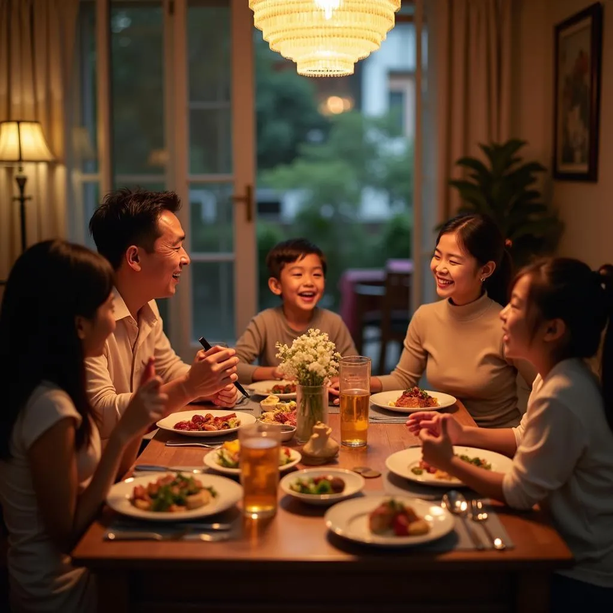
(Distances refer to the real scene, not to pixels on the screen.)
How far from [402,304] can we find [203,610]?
4.16 metres

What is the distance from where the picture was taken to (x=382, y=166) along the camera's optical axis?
10.0 metres

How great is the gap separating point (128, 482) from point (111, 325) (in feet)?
1.03

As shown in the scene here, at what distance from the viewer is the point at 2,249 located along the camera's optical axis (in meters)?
4.78

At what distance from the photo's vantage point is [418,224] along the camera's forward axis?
482 cm

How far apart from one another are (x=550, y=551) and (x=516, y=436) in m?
0.55

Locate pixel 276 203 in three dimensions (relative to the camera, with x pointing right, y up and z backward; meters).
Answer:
(-0.37, 1.28, -10.36)

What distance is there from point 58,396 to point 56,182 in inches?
137

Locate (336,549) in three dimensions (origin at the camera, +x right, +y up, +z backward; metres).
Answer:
(0.05, -0.41, -1.41)

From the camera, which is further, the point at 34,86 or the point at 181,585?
the point at 34,86

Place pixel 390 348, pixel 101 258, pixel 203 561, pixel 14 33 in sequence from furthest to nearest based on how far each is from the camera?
pixel 390 348 > pixel 14 33 > pixel 101 258 > pixel 203 561

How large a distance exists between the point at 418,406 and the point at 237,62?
2961 millimetres

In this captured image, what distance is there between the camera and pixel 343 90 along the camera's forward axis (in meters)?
10.9

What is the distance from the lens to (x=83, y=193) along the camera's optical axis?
4.90 meters

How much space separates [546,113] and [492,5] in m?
0.66

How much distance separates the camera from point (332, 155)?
1022cm

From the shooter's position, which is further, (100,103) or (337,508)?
(100,103)

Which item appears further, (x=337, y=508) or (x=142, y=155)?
(x=142, y=155)

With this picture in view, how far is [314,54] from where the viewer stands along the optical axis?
2.24 m

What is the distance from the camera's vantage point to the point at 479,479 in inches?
62.9

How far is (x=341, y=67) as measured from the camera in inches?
90.6

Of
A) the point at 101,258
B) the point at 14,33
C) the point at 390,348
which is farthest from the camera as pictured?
the point at 390,348

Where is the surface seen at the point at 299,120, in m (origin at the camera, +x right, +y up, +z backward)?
(-0.09, 2.39, -10.67)
